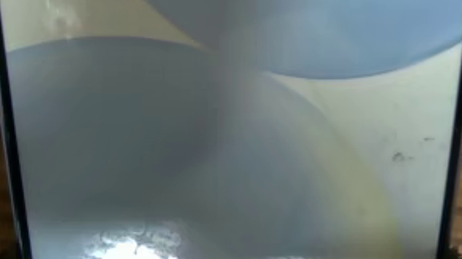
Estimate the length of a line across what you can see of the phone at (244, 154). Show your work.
Physical size ≈ 8.0 cm
Opposite edges: (5, 154), (459, 154)
Size in the image = 459 - 5 = 454 px
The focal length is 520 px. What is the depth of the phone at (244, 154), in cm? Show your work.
Depth = focal length * physical size / size in the image = 520 * 8.0 / 454 = 9.2 cm
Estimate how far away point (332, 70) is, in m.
0.087
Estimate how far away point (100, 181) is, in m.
0.090
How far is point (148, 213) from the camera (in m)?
0.092
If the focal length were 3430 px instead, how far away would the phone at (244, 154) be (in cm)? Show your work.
Depth = focal length * physical size / size in the image = 3430 * 8.0 / 454 = 60.4 cm
